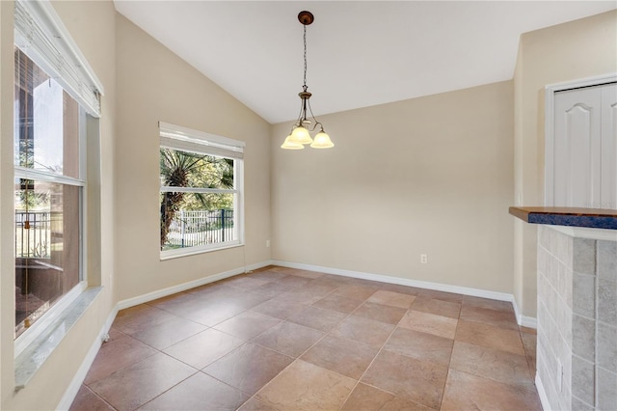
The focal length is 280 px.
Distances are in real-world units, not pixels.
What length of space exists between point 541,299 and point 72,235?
323 cm

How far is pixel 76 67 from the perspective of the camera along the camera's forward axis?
1.91 meters

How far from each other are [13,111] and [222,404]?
5.85 ft

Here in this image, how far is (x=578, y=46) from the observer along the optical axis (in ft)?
7.97

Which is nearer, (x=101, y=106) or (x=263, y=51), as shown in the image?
(x=101, y=106)

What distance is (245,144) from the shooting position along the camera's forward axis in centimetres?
461

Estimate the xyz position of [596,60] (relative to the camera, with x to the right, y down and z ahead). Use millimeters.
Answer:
(2401, -1211, 2373)

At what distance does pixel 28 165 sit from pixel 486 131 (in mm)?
4085

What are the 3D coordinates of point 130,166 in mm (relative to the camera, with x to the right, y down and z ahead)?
(-2000, -439, 3197)

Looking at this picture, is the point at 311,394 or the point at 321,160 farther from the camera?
the point at 321,160

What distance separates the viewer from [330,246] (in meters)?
4.57

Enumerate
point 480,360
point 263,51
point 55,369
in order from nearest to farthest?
point 55,369 → point 480,360 → point 263,51

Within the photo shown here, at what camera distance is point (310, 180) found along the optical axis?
15.5 ft

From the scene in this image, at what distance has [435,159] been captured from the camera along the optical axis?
368cm

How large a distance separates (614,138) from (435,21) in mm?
1763

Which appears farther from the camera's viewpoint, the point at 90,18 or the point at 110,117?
the point at 110,117

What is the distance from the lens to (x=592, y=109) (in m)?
2.38

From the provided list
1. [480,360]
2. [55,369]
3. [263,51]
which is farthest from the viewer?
[263,51]

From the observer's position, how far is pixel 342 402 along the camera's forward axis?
5.59 feet

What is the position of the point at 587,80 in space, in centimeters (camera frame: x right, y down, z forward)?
(233, -104, 237)

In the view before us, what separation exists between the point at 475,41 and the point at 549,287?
2355 millimetres

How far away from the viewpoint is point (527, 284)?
2.71 meters

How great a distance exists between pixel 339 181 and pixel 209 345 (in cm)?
289
